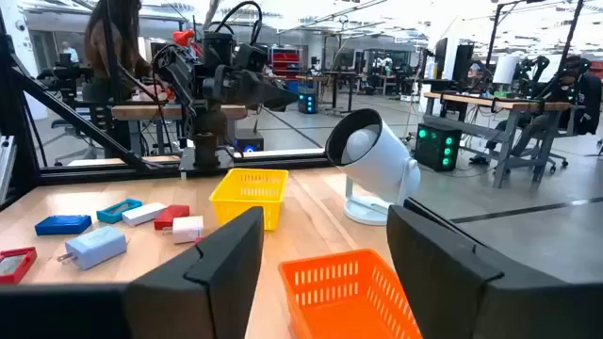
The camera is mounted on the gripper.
(1) how far to strafe and how far to raise or lower to aim at the pale blue plug block at pixel <97, 245>
I need it in centimetres. Digits only. Count right and down as positive.
Solution: -27, 18
(2) how far is the pale blue plug block at pixel <97, 245> in front of gripper along the direction its pointing
I need it in centimetres. Digits only.
Solution: 23
